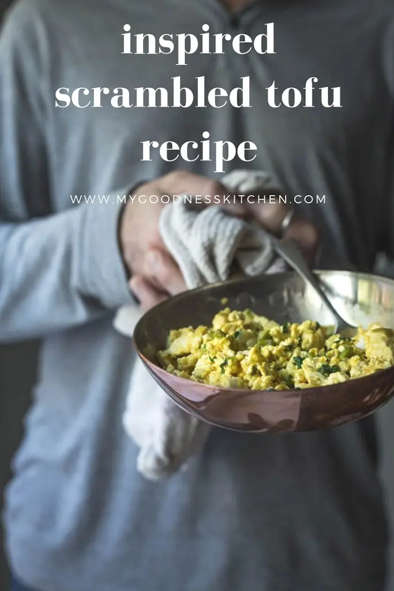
[INFO] front-most of point <90, 494>, the serving spoon: The serving spoon.
[INFO] measured distance the folded cloth towel @ <197, 267> to the serving spoon @ <311, 280>: 4.6 inches.
[INFO] point <90, 494> to point <112, 362> dist: 6.6 inches.
[INFO] farther of point <112, 362> and the folded cloth towel @ <197, 267>: Point <112, 362>.
[INFO] point <323, 103> vs point <191, 223> nearer camera: Point <191, 223>.
[INFO] distance point <323, 103> to point <191, 223>: 12.2 inches.
